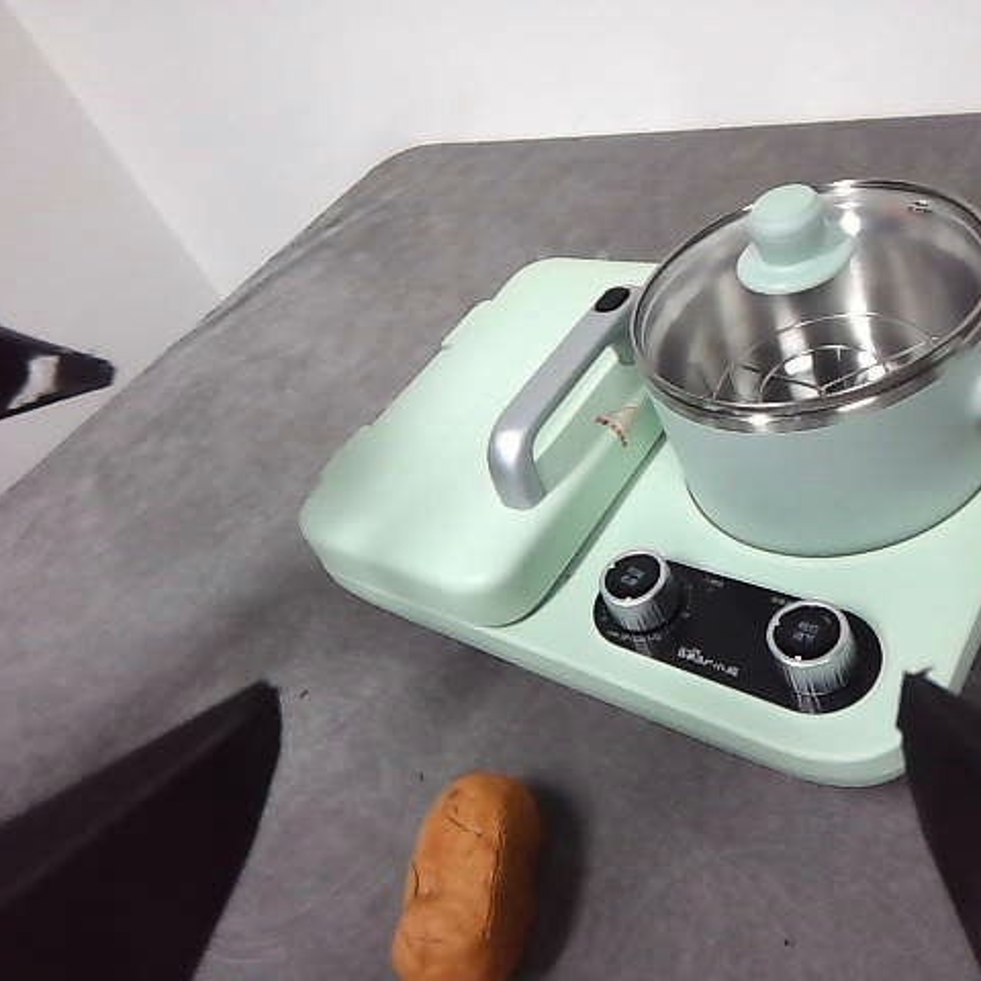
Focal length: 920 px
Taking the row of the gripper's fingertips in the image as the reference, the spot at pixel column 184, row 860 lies below it.
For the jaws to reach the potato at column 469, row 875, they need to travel 4.9 centimeters left, 21.1 centimeters down and 18.9 centimeters forward.
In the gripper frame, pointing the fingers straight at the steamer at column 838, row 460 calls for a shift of 9.9 centimeters right and 5.0 centimeters down.
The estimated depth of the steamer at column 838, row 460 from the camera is 36.5 centimeters.
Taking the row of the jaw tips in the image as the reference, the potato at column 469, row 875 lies below it.
